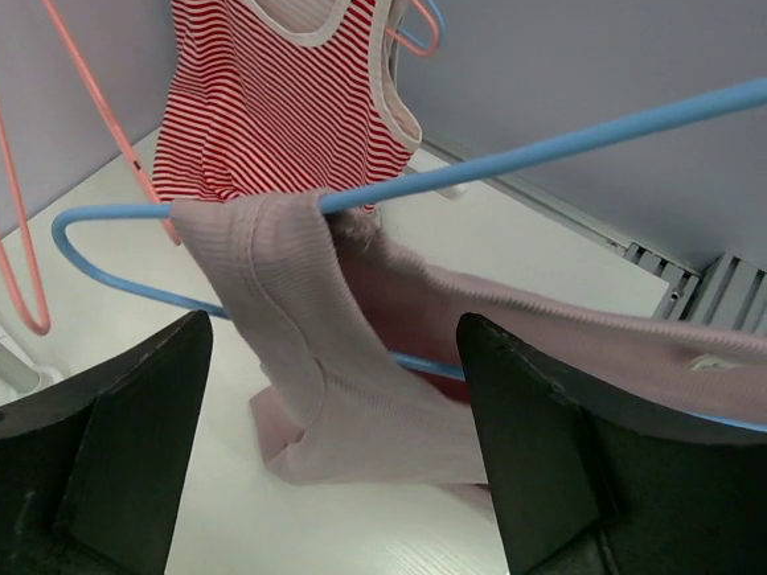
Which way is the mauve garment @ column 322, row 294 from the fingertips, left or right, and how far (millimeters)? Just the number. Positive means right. -5
